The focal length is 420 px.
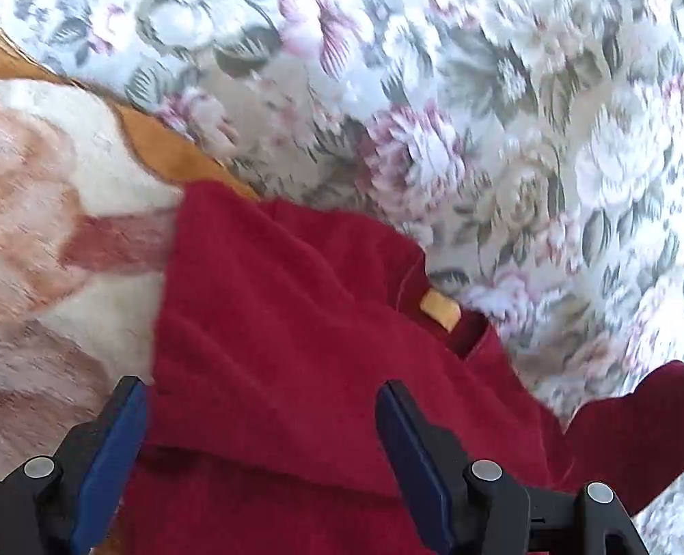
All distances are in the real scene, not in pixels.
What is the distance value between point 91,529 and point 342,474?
0.14 metres

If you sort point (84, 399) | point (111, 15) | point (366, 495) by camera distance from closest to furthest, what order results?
1. point (84, 399)
2. point (366, 495)
3. point (111, 15)

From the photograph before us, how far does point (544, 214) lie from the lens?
31.9 cm

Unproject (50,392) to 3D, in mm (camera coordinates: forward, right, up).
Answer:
(128, -110, -45)

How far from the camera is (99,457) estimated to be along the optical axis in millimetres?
70

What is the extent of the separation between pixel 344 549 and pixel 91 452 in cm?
14.3

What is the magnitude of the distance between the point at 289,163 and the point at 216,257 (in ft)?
0.34

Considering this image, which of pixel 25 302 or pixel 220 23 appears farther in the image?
pixel 220 23

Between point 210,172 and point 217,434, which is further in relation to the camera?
point 210,172

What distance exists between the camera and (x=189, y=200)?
212mm

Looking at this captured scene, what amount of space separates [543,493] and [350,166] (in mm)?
243

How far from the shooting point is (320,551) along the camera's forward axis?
0.16 metres

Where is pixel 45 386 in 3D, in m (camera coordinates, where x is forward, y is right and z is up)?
(0.128, -0.112, -0.042)

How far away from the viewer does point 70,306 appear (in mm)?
153

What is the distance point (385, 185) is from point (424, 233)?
4.9 cm

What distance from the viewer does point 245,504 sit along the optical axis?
0.494 feet

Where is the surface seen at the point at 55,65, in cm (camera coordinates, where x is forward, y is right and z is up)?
(22.5, -19.9, 15.9)

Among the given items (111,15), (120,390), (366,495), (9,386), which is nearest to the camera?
(120,390)

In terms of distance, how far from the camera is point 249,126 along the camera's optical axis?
0.869 feet

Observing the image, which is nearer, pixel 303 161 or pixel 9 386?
pixel 9 386

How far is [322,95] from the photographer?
257mm

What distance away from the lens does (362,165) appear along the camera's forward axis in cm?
28.3

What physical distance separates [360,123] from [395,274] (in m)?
0.11
